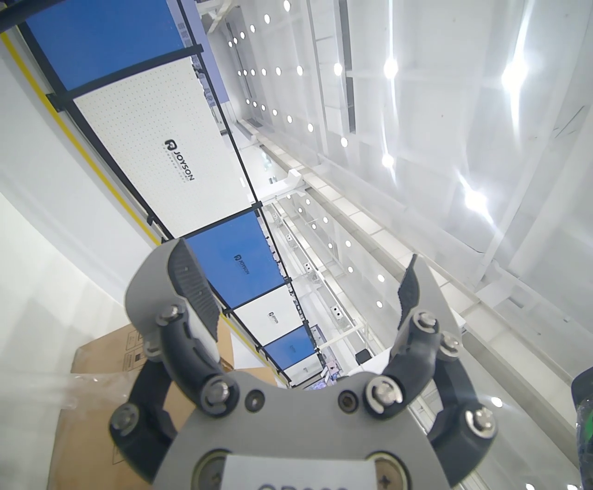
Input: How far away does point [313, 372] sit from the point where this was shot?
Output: 569.7 cm
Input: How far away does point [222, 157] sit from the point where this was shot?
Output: 220.7 cm
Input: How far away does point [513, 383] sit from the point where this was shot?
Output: 398.5 cm
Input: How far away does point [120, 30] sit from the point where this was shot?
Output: 140.0 cm
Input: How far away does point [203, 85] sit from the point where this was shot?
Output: 186.2 cm
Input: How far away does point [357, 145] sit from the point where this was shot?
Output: 593.9 cm
